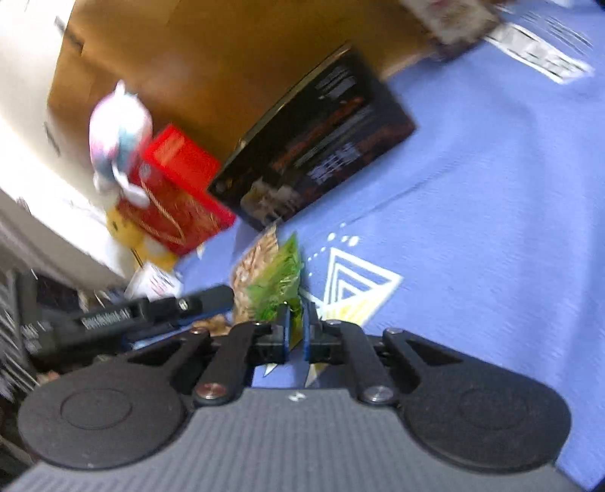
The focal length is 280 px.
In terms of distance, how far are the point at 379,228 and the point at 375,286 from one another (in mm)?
39

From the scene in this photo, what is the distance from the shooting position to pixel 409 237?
139 millimetres

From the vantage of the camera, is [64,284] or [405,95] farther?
[64,284]

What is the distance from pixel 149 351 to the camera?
7.1 cm

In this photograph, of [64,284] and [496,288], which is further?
[64,284]

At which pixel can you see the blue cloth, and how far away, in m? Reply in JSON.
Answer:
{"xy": [492, 189], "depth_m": 0.106}

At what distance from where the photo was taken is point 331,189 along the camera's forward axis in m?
0.249

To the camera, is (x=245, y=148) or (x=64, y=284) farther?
(x=64, y=284)

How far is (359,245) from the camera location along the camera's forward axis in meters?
0.169

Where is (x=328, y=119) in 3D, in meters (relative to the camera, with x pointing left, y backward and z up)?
(-0.027, -0.210, 0.099)

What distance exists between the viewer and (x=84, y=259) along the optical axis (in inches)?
27.00

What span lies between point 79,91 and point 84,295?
712 millimetres

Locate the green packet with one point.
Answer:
(278, 284)

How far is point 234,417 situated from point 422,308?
0.093 meters

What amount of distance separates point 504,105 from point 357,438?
0.180m

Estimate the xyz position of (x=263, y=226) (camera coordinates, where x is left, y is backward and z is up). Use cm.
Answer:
(3.5, -31.0, 1.7)

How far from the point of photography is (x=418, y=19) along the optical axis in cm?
19.3

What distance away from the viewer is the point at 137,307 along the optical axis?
0.527ft

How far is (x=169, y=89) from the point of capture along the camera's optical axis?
40.7cm
